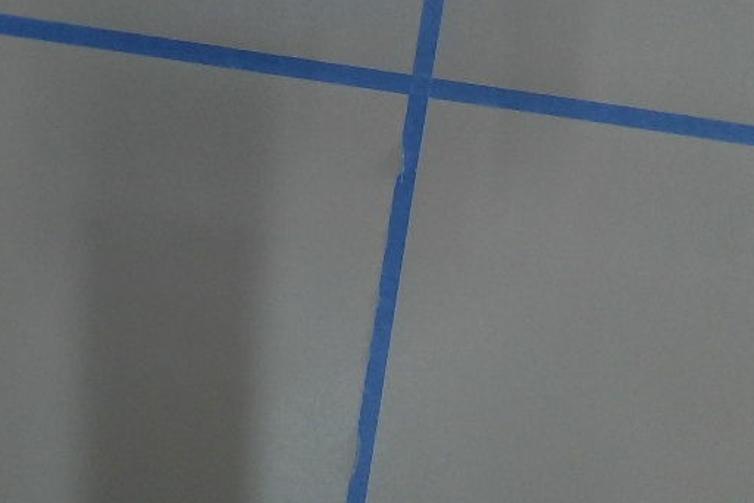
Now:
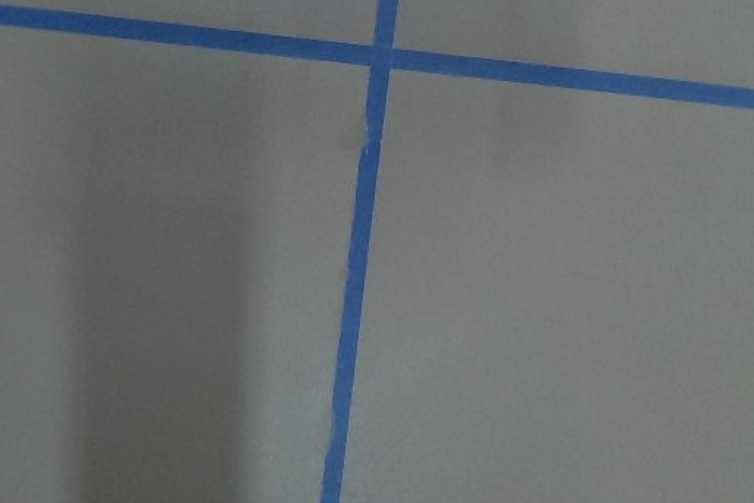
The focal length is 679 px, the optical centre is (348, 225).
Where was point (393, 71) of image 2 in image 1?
[431, 100]
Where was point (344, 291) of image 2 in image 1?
[374, 318]
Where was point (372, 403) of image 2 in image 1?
[397, 430]
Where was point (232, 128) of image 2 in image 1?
[269, 152]
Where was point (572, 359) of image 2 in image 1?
[598, 392]
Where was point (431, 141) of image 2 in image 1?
[466, 171]
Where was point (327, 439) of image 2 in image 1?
[351, 463]
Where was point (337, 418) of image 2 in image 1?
[362, 443]
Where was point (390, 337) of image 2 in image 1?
[417, 364]
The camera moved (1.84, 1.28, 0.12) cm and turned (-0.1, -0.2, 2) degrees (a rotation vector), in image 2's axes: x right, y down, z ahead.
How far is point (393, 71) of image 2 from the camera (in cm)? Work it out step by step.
Same point in image 1: (431, 100)
Lens distortion: small
With the camera's turn undone = (431, 100) rotated by (0.1, 0.2, -2) degrees = (429, 96)
Disparity in x = 429 − 393 = 36 px
Pixels from centre = 429 − 348 = 81 px
Depth = (focal length × move right − pixels from centre × move ahead) ÷ disparity = (679 × 1.84 − 81 × 0.12) ÷ 36 = (1249.36 − 9.72) ÷ 36 = 1239.64 ÷ 36 = 34.4 cm
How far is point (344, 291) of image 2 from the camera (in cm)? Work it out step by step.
Same point in image 1: (374, 318)
Lens distortion: small
With the camera's turn undone = (374, 318) rotated by (0.1, 0.2, -2) degrees = (380, 316)
Disparity in x = 380 − 344 = 36 px
Pixels from centre = 380 − 348 = 32 px
Depth = (focal length × move right − pixels from centre × move ahead) ÷ disparity = (679 × 1.84 − 32 × 0.12) ÷ 36 = (1249.36 − 3.84) ÷ 36 = 1245.52 ÷ 36 = 34.6 cm
